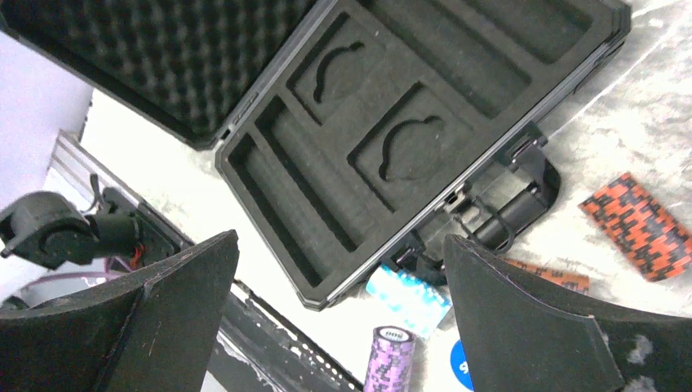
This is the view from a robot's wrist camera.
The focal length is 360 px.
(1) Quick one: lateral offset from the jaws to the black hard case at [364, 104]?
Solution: right: 1.5 centimetres
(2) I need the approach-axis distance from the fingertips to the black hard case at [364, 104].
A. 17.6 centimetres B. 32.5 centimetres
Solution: A
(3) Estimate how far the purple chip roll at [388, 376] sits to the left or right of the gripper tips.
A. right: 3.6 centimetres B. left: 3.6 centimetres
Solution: A
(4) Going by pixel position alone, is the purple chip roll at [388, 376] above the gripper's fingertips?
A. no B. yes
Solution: A
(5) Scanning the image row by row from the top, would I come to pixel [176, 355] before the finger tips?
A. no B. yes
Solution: A
